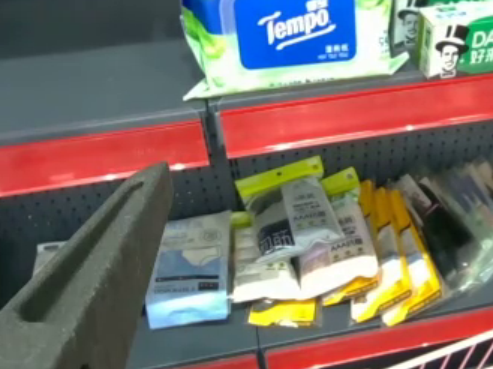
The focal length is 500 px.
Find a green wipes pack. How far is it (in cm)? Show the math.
Pixel: (286, 15)
Edges: (184, 24), (390, 13)
Size in pixels = √((390 - 184)² + (24 - 13)²) = 206 px
Actual size ≈ 16.8 cm
Depth = focal length · actual size / size in pixels = 500 · 16.8 / 206 = 40.8 cm
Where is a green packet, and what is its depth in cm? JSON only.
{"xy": [483, 36], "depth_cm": 41.1}
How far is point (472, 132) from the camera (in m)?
0.898
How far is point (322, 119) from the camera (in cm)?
42.2
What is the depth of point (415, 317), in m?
0.739
